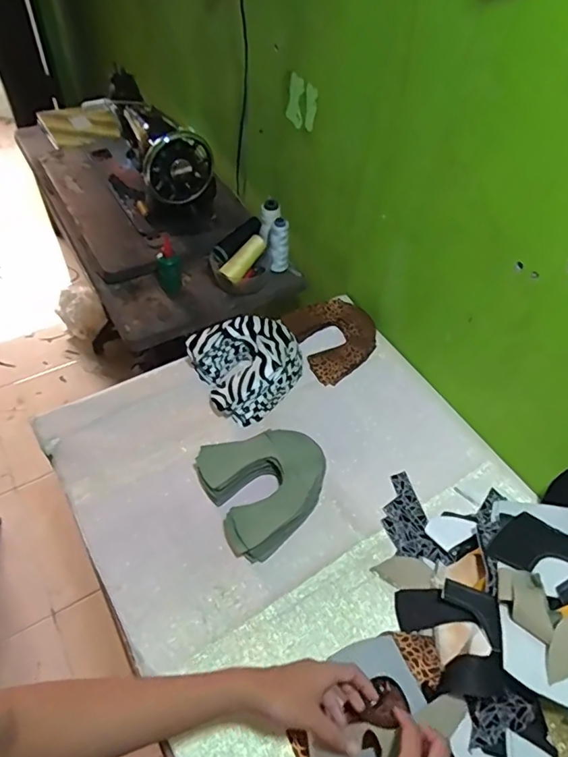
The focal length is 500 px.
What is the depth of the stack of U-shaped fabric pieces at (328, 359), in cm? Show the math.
Edges: (290, 311), (334, 386)
Actual span ≈ 16.1 cm
Apparent span = sqrt((334 - 290)^2 + (386 - 311)^2) = 87 px
Depth = focal length * actual span / apparent span = 500 * 16.1 / 87 = 92.5 cm
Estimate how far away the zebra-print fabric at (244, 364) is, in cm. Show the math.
Edges: (213, 325), (260, 421)
Actual span ≈ 18.2 cm
Apparent span = sqrt((260 - 213)^2 + (421 - 325)^2) = 107 px
Depth = focal length * actual span / apparent span = 500 * 18.2 / 107 = 85.0 cm
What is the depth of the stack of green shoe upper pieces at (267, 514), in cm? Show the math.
Edges: (261, 432), (261, 562)
Actual span ≈ 18.8 cm
Apparent span = 562 - 432 = 130 px
Depth = focal length * actual span / apparent span = 500 * 18.8 / 130 = 72.3 cm
